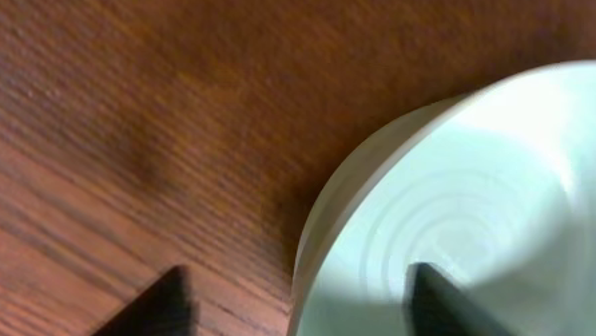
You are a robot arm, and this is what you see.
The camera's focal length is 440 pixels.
### Where along the depth axis is the white bowl near (545, 186), counting from the camera? Report lengths in centimeters. Roughly is fine.
14

### Is the arm lined up on the white bowl near (545, 186), give or take 5 centimeters? True or false?
False.

